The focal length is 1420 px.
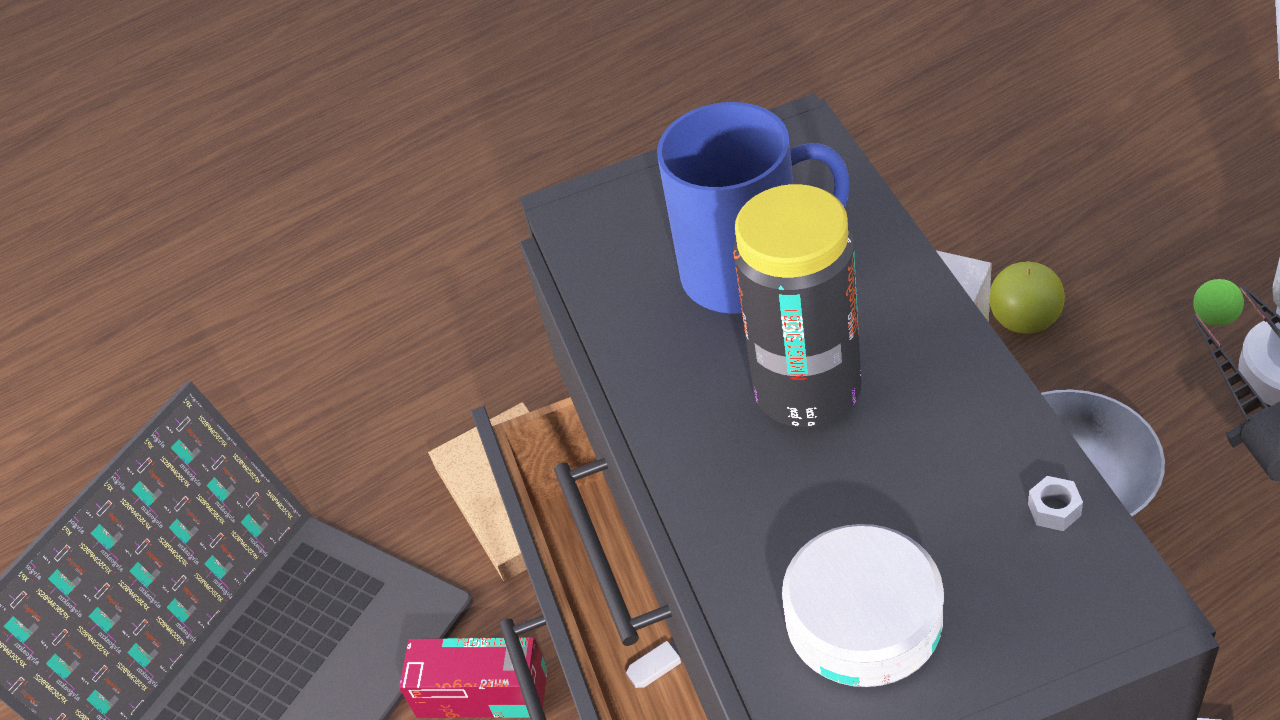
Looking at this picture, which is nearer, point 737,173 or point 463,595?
point 737,173

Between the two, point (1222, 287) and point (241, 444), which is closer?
point (1222, 287)

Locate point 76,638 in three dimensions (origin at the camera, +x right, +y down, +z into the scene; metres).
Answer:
(-0.521, 0.258, 1.318)

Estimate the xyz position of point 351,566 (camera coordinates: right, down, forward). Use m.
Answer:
(-0.292, 0.209, 1.444)

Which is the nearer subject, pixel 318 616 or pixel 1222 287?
pixel 1222 287

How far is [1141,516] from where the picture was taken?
1.357 meters

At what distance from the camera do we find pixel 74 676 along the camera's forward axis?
131.8cm

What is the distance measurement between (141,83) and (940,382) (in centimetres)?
156.1

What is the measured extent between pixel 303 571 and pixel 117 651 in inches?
7.57

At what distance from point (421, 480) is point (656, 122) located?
60.1 cm

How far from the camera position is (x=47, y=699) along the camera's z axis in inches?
51.20

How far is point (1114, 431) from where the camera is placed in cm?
139.9

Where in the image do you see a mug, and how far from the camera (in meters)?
[722, 161], 0.949 meters

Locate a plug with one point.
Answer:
(653, 664)

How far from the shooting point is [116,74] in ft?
6.899

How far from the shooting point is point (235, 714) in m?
1.351

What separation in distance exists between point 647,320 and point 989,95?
981mm

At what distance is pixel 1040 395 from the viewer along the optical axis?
86.4 centimetres

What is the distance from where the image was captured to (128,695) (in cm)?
135.6
